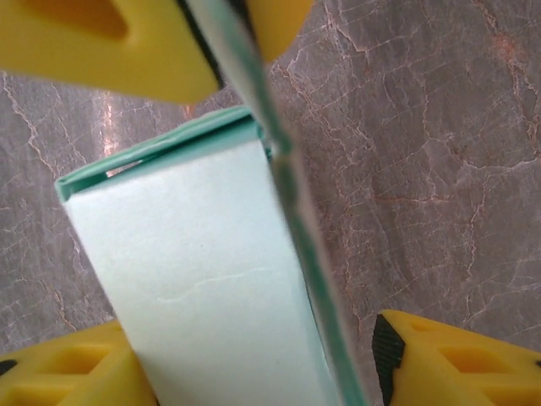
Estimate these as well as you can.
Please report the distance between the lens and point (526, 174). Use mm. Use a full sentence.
The depth of point (526, 174) is 178 millimeters.
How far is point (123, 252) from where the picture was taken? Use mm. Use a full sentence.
Point (123, 252) lies at roughly 62 millimeters from the camera.
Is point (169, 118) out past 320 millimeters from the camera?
Nope.
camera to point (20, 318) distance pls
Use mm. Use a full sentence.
Point (20, 318) has a depth from the camera of 187 millimeters.
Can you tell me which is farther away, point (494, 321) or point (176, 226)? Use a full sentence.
As for point (494, 321) and point (176, 226), the farther away is point (494, 321).
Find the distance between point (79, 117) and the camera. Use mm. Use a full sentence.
The distance from the camera to point (79, 117) comes out to 174 millimeters.
